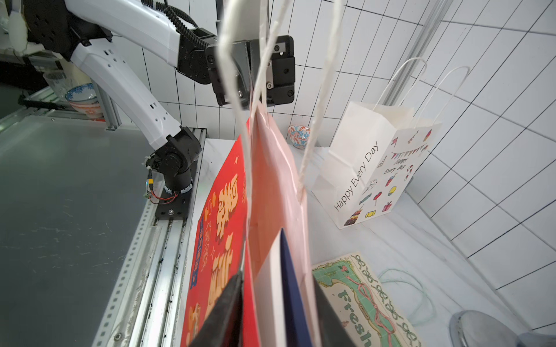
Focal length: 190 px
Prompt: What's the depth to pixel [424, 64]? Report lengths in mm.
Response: I'd say 665 mm.

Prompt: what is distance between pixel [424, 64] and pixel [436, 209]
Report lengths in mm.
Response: About 459 mm, straight-line.

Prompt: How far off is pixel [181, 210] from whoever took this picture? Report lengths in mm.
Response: About 454 mm from the camera.

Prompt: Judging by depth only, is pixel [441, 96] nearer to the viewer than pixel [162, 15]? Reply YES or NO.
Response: NO

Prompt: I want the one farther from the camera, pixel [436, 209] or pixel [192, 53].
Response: That's pixel [436, 209].

